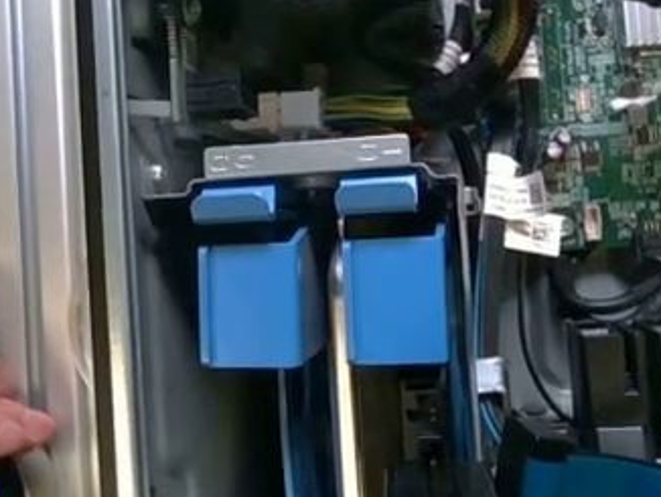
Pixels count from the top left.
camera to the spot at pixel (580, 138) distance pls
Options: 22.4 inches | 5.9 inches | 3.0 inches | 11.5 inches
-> 11.5 inches
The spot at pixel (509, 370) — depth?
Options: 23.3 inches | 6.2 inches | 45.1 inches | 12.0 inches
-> 12.0 inches
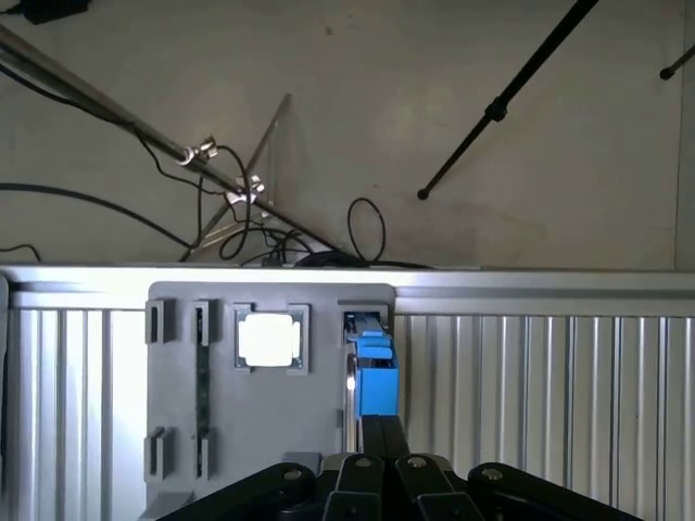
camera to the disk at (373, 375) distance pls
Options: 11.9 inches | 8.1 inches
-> 8.1 inches
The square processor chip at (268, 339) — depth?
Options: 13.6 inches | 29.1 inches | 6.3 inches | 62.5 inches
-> 13.6 inches
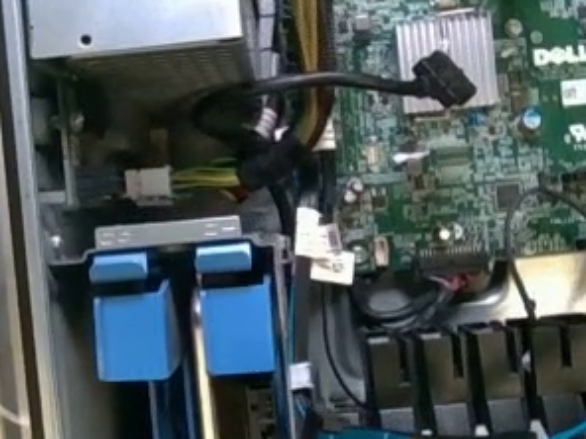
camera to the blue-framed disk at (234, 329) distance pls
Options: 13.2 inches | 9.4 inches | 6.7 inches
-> 9.4 inches
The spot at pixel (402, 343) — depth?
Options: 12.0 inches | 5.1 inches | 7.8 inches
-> 12.0 inches
